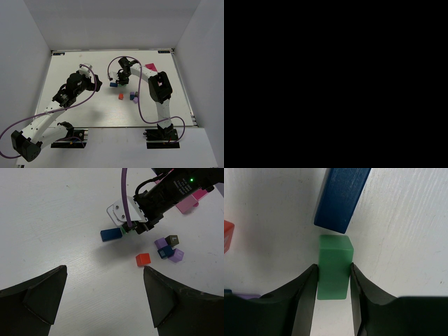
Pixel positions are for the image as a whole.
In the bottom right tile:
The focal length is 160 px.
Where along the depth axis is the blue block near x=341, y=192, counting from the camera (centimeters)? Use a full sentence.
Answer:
The camera sees the blue block near x=341, y=192 at a depth of 12.5 cm.
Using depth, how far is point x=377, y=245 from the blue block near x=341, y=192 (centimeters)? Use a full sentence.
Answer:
The vector from point x=377, y=245 to the blue block near x=341, y=192 has a length of 7.2 cm.
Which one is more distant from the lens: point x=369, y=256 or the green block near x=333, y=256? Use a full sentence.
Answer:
Comparing how far point x=369, y=256 and the green block near x=333, y=256 are from the camera, the farther is point x=369, y=256.
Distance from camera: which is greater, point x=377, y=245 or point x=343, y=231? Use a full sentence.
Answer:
Checking point x=377, y=245 against point x=343, y=231, the farther from the camera turns out to be point x=377, y=245.
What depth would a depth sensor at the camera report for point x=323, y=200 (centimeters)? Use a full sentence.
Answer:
Point x=323, y=200 lies at roughly 12.6 cm from the camera.
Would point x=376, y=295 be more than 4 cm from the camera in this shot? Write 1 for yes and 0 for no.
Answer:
1
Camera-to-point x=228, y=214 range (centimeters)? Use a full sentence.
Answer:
Relative to the camera, point x=228, y=214 sits at a depth of 13.7 cm.
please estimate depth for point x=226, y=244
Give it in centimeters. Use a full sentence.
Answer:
The z-distance from the camera to point x=226, y=244 is 14.0 cm.
